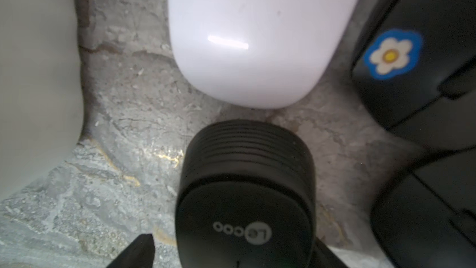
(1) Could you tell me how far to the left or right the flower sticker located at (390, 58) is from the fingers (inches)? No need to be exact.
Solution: right: 2
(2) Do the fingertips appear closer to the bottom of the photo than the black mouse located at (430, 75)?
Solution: yes
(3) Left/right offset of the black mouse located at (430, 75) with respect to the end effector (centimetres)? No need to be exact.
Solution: right: 6
